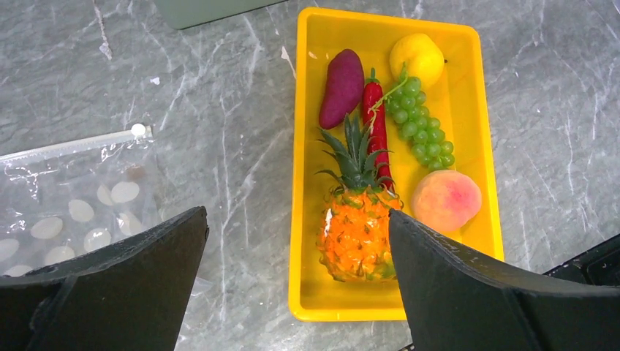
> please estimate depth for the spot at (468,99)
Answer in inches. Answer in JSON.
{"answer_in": 16.6}
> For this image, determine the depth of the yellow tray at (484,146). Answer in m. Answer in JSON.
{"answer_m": 0.388}
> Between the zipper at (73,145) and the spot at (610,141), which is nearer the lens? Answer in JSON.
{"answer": "zipper at (73,145)"}
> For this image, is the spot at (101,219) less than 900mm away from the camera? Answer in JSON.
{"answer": true}
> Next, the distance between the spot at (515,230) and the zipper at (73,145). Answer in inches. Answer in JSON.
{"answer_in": 23.3}
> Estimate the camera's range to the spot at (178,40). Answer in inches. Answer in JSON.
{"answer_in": 17.0}
